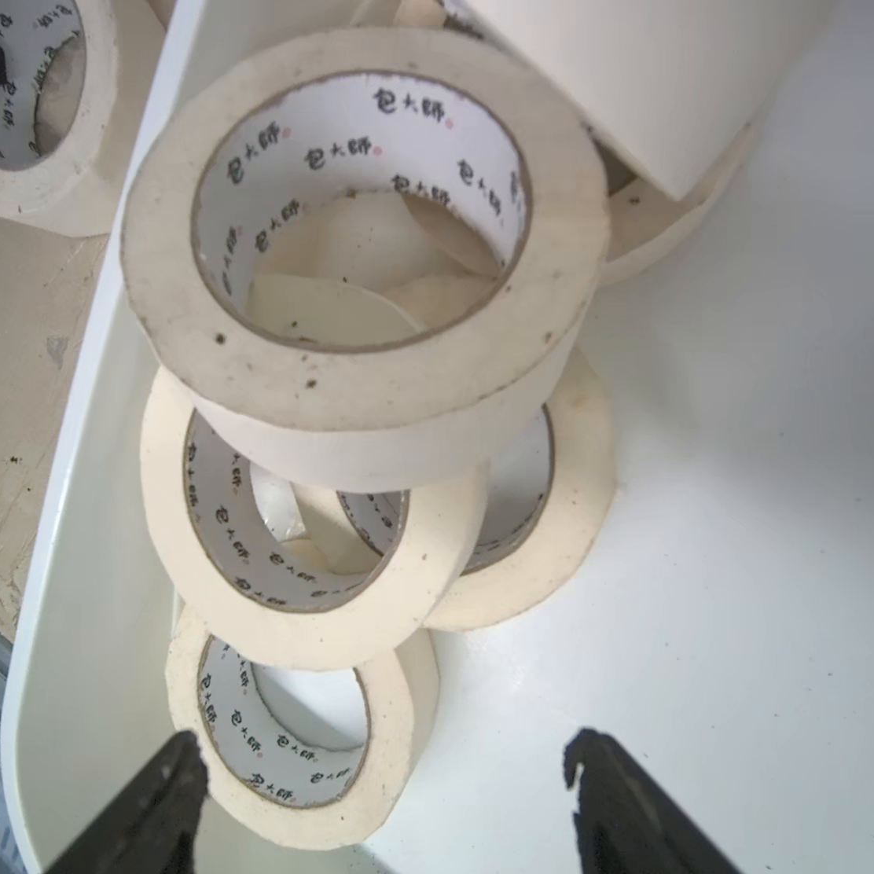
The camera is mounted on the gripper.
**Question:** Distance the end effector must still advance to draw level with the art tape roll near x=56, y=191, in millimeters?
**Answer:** 211

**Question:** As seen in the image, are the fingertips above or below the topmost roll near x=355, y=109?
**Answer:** Below.

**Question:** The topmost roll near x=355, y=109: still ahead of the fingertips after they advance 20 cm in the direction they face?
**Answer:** No.

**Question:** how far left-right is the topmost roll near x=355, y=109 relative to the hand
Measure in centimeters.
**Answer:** 1.2 to the left

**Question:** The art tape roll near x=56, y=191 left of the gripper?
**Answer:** Yes.

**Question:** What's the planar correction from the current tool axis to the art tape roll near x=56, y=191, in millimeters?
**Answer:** 159 to the left and 85 up

